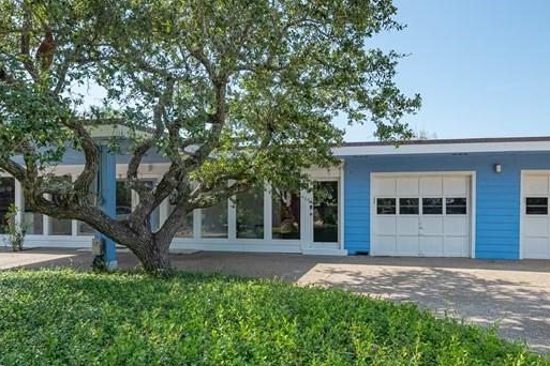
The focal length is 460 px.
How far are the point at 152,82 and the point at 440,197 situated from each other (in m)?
8.68

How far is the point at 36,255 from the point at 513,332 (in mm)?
11520

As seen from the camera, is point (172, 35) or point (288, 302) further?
point (172, 35)

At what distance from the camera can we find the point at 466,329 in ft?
15.1

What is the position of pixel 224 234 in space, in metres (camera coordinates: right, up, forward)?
(-1.49, -1.57, 13.71)

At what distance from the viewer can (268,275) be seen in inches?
351

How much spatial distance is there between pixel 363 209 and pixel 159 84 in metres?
7.60

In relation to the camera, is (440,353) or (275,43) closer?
(440,353)

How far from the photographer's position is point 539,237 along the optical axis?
38.4 ft

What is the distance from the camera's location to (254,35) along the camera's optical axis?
271 inches

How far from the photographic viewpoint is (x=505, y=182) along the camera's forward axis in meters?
11.8

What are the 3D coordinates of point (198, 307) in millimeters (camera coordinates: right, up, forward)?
(-788, -1301, 4736)

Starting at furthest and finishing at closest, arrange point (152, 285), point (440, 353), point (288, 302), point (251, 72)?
point (251, 72) > point (152, 285) > point (288, 302) > point (440, 353)

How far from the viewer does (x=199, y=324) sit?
13.7 ft

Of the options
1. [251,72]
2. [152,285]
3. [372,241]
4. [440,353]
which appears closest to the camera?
[440,353]

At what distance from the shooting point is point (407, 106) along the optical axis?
26.5 feet

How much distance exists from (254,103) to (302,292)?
381cm

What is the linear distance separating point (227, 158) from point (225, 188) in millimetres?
583

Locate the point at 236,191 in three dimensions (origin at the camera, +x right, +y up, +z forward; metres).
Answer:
(-0.69, -0.16, 8.31)

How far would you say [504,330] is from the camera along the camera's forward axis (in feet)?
17.3

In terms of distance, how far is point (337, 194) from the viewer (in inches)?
508

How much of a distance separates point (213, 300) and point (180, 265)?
5446mm
